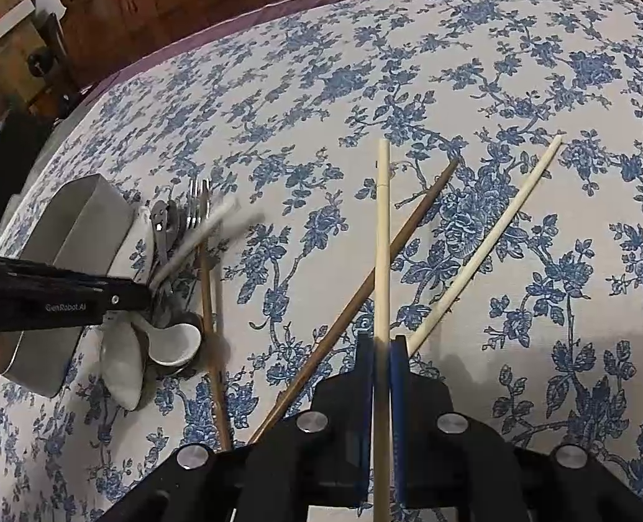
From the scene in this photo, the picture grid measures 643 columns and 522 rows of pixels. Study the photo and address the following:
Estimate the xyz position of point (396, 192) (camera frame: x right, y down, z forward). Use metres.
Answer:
(0.046, -0.043, 0.234)

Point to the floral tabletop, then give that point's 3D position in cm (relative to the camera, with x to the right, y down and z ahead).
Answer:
[632, 207], at (17.4, -3.0, 16.3)

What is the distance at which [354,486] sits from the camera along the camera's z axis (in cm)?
6.5

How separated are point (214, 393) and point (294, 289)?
0.250 feet

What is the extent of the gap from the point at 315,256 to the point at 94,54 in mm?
1990

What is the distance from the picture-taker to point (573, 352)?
14.2cm

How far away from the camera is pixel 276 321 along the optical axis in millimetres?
216

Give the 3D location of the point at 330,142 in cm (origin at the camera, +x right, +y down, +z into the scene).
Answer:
(0.5, -9.2, 28.9)

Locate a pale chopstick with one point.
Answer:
(381, 270)

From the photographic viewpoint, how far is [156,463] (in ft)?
0.634

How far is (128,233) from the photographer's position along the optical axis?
0.337 metres

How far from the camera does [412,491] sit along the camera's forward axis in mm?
64

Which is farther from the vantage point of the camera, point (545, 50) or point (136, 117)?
point (136, 117)

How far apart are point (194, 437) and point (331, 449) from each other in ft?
0.507

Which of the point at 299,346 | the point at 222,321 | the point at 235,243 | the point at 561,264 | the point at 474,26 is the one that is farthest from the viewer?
the point at 474,26

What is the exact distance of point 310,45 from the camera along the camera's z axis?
426 millimetres

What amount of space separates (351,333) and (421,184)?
0.340 ft

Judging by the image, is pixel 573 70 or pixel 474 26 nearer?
pixel 573 70

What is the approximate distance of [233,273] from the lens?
250 mm
